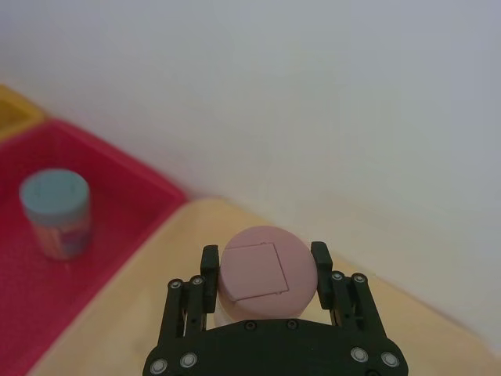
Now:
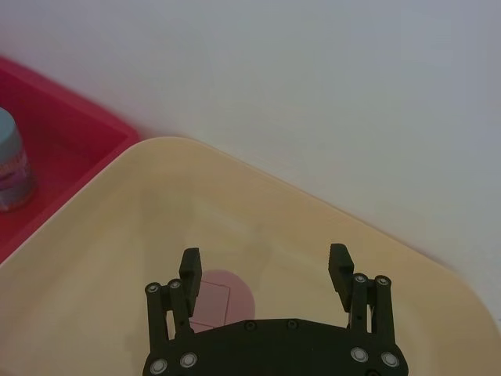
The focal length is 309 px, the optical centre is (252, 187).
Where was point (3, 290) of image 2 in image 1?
[76, 338]
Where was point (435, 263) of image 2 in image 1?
[456, 326]
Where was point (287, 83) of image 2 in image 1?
[321, 163]
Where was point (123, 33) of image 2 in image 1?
[181, 114]
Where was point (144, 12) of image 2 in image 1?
[202, 100]
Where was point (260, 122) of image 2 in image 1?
[294, 191]
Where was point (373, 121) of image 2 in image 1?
[396, 198]
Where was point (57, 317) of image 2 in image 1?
[108, 363]
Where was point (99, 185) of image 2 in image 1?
[154, 243]
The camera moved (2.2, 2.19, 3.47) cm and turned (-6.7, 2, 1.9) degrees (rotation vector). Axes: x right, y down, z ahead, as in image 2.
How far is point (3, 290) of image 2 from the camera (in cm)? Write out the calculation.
In image 1: (76, 338)
Lens distortion: small
With the camera's turn undone = (76, 338) rotated by (6.7, -2, -1.9) degrees = (75, 304)
Shift in x = 75 - 3 = 72 px
Pixels from centre = 75 - 252 = -177 px
Depth = (focal length × move right - pixels from centre × move ahead) / shift = (309 × 2.2 - (-177) × 3.47) / 72 = (679.8 - (-614.19)) / 72 = 1293.99 / 72 = 18.0 cm
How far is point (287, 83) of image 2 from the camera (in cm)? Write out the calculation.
In image 1: (321, 163)
Lens distortion: small
With the camera's turn undone = (321, 163) rotated by (6.7, -2, -1.9) degrees = (309, 124)
Shift in y = 124 - 83 = 41 px
Pixels from centre = 124 - 187 = -63 px
Depth = (focal length × move down - pixels from centre × move ahead) / shift = (309 × 2.19 - (-63) × 3.47) / 41 = (676.71 - (-218.61)) / 41 = 895.32 / 41 = 21.8 cm
